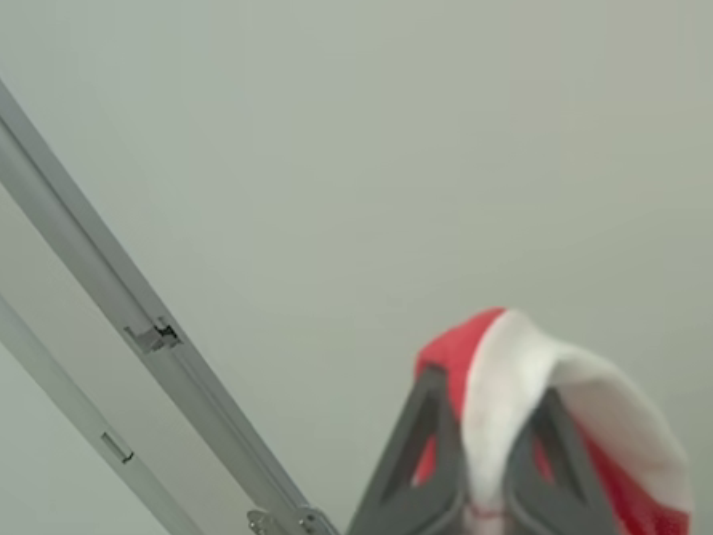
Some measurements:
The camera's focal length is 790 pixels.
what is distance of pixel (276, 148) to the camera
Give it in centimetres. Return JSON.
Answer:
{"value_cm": 58.6}
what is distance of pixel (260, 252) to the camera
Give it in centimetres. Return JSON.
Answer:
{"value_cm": 63.2}
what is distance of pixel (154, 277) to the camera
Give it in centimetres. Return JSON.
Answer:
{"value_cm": 67.3}
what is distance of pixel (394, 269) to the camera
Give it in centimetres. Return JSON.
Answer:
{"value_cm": 60.5}
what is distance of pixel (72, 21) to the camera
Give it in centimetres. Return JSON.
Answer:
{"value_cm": 58.2}
